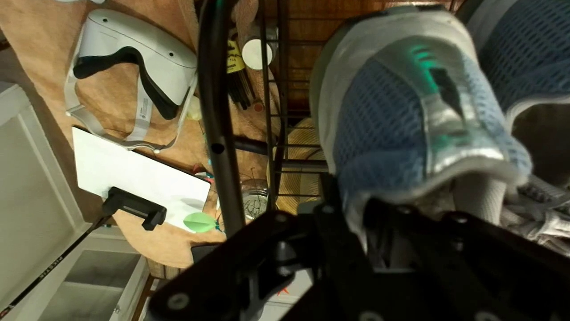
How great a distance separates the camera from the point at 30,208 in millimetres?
1712

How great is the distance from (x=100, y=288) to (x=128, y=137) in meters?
1.640

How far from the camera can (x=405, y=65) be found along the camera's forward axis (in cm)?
14.0

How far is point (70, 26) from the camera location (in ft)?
1.771

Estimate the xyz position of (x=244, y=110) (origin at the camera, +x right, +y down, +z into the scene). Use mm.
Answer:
(-81, -96, 612)

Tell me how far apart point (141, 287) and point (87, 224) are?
2.166 ft

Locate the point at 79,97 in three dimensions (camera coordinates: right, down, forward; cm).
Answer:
(-37.7, -11.7, 59.2)

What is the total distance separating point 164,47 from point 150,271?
1.494 metres

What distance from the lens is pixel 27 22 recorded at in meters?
0.547

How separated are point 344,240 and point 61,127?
764mm

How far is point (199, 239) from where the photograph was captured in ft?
2.822

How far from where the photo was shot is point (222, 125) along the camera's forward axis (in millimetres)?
162

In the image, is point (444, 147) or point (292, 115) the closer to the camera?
point (444, 147)

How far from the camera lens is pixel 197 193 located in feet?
2.365

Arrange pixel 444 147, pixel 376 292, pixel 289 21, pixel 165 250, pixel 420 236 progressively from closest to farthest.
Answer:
1. pixel 376 292
2. pixel 420 236
3. pixel 444 147
4. pixel 289 21
5. pixel 165 250

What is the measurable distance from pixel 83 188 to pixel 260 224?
826mm

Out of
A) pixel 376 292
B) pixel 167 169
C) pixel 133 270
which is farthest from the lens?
pixel 133 270

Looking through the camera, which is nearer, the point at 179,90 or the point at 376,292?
the point at 376,292

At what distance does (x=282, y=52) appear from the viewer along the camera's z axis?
1.763ft

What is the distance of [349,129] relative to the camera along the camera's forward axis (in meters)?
0.152

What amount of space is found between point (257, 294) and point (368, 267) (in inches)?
1.54

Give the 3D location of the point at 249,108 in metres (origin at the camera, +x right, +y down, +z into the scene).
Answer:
(-0.070, -0.100, 0.609)

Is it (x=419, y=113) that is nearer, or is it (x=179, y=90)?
(x=419, y=113)
